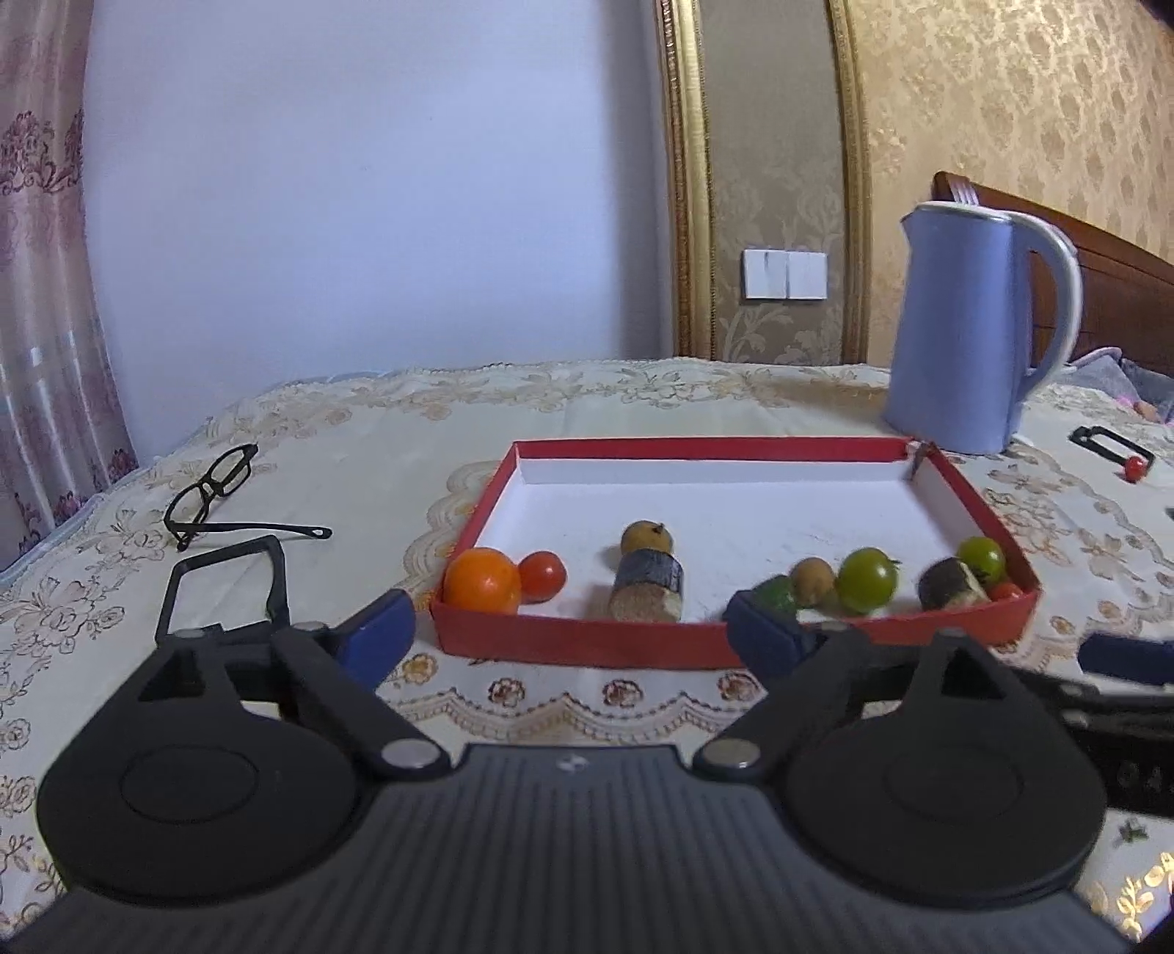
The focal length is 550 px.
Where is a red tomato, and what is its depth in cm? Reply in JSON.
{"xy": [543, 574], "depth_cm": 27.6}
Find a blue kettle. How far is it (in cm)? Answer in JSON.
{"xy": [969, 327], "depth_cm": 37.9}
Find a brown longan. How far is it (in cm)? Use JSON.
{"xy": [811, 581], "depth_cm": 25.3}
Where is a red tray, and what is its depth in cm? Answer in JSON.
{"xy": [580, 642], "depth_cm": 22.9}
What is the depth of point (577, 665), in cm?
24.1
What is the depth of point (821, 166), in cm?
81.7
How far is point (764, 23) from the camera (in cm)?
70.5
